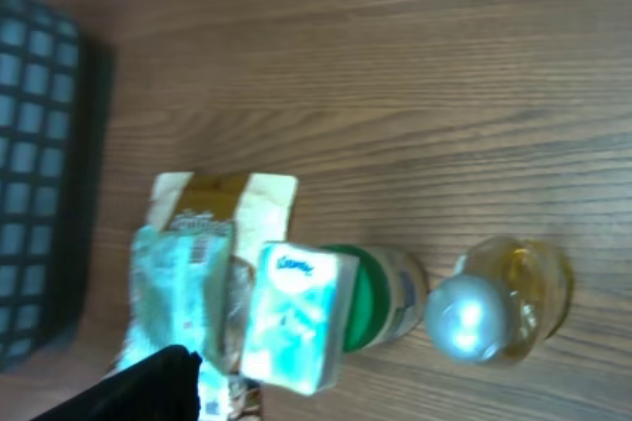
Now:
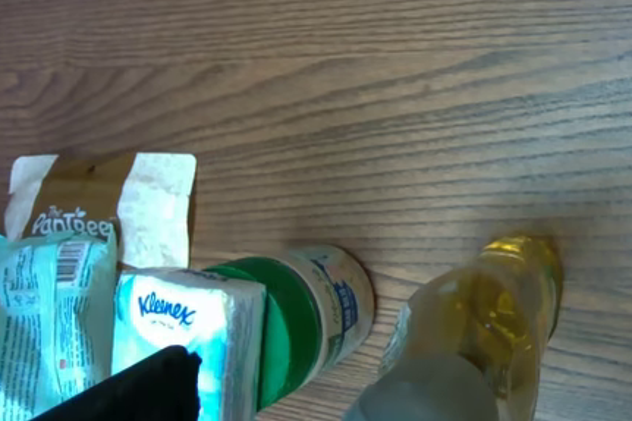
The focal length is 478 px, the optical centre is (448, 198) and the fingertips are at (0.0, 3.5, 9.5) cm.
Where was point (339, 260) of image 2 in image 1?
[403, 258]
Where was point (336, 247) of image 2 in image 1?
[400, 250]
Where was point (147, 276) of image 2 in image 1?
[282, 244]
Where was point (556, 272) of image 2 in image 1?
[568, 274]
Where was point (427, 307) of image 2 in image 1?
[477, 255]
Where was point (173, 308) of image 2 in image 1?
[299, 265]
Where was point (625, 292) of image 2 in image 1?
[621, 293]
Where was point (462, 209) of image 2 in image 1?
[499, 225]
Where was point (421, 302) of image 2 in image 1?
[470, 252]
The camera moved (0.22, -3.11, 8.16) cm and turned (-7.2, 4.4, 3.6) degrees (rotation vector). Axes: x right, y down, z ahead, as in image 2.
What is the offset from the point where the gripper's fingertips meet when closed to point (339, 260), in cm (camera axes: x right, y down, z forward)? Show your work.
In image 1: (403, 258)
Lens distortion: small
With the camera's turn undone = (403, 258) rotated by (7.2, -4.4, -3.6) degrees = (368, 202)
Parallax in y = 202 - 260 = -58 px
Pixels from centre = 202 - 198 = 4 px
Depth = (focal length * move down - pixels from centre * move ahead) / parallax = (478 * (-3.11) - 4 * 8.16) / (-58) = (-1486.58 - 32.64) / (-58) = -1519.22 / (-58) = 26.2 cm
Right of the camera = (x - centre x) * depth / focal length = (339 - 448) * 26.2 / 478 = -6.0 cm
Down from the camera = (y - centre y) * depth / focal length = (260 - 198) * 26.2 / 478 = 3.4 cm
From the fingertips = (right, down, depth) - fingertips = (-6.0, 3.4, 26.2) - (0.0, 3.5, 9.5) = (-6.0, -0.1, 16.7) cm
Is that point where the fingertips would close? no
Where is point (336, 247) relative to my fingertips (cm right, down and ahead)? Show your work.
In image 1: (400, 250)
Lens distortion: small
With the camera's turn undone = (400, 250) rotated by (7.2, -4.4, -3.6) degrees = (364, 194)
Parallax in y = 194 - 247 = -53 px
Pixels from centre = 194 - 198 = -4 px
Depth = (focal length * move down - pixels from centre * move ahead) / parallax = (478 * (-3.11) - (-4) * 8.16) / (-53) = (-1486.58 - (-32.64)) / (-53) = -1453.94 / (-53) = 27.4 cm
Right of the camera = (x - centre x) * depth / focal length = (336 - 448) * 27.4 / 478 = -6.4 cm
Down from the camera = (y - centre y) * depth / focal length = (247 - 198) * 27.4 / 478 = 2.8 cm
From the fingertips = (right, down, depth) - fingertips = (-6.4, 2.8, 27.4) - (0.0, 3.5, 9.5) = (-6.4, -0.7, 17.9) cm
Is that point where the fingertips would close? no
